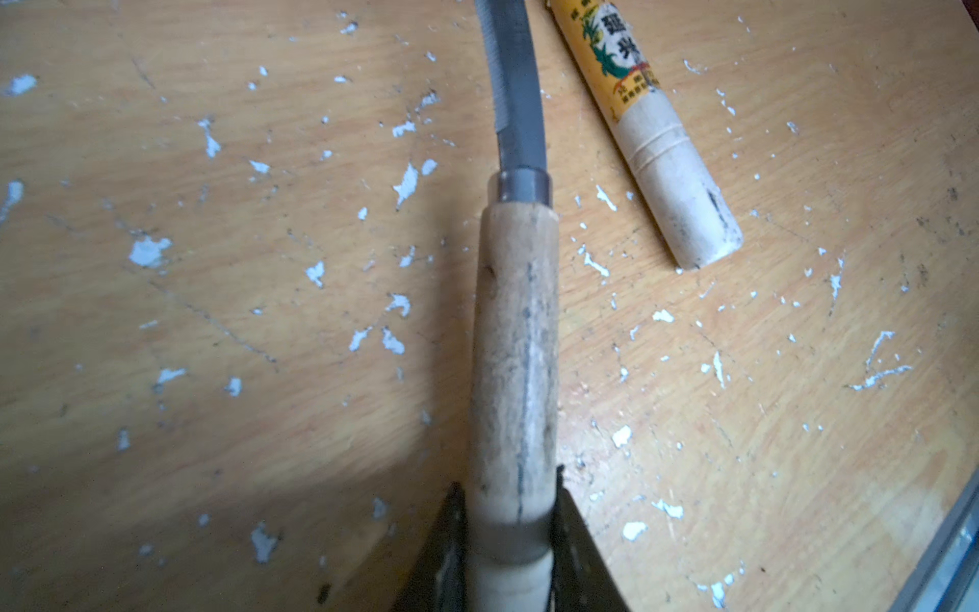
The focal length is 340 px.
Viewed upside down, would the labelled sickle @ (662,153) look higher in the photo than the plain-handled sickle @ (516,328)?
=> No
If the labelled sickle @ (662,153) were pushed a little toward the left edge of the frame, would it get farther from the centre?
=> No
To crop the labelled sickle @ (662,153) out of the photo while keeping the plain-handled sickle @ (516,328), which edge should you trim from: bottom or top?
=> Top
Which side of the image, left or right, is nearer to the labelled sickle @ (662,153)?
=> Right
